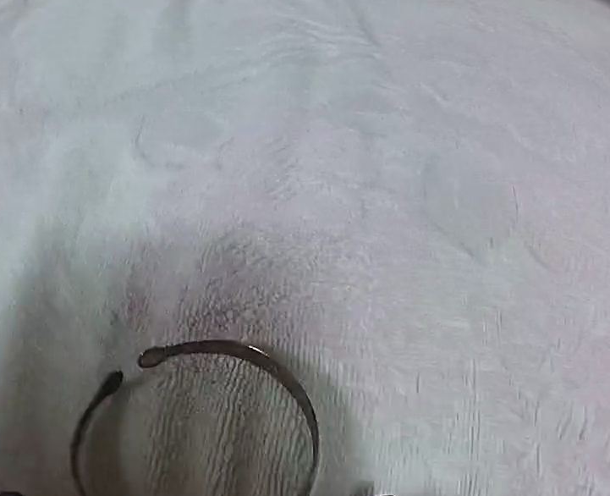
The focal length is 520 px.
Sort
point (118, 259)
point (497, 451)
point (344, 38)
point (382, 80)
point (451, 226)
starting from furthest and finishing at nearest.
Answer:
point (344, 38), point (382, 80), point (451, 226), point (118, 259), point (497, 451)

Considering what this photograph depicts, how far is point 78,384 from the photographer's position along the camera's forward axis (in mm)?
138

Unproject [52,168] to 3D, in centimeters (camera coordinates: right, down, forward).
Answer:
(-10.4, -3.8, 20.2)

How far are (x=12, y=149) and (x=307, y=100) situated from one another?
138 mm

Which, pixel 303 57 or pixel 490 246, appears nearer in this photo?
pixel 490 246

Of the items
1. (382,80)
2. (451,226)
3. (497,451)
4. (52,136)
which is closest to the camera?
(497,451)

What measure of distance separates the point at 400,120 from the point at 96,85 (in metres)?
0.152

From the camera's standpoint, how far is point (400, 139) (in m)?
0.221

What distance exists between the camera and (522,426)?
0.142m

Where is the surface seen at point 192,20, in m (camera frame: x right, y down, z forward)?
(-0.062, -0.146, 0.303)

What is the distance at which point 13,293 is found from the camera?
0.159 metres

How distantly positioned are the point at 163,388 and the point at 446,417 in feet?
0.270

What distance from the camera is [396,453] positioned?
0.436 feet

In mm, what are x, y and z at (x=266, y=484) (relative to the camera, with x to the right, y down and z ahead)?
(-8, 60, 124)

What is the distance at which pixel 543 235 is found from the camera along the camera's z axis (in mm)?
194

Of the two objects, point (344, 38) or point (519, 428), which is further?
point (344, 38)

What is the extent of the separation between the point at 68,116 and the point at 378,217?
0.153m

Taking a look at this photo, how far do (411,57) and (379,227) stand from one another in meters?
0.140

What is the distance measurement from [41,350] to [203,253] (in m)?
0.062

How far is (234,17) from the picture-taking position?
0.305m

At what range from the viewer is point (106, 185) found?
0.193m

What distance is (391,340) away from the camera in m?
0.156
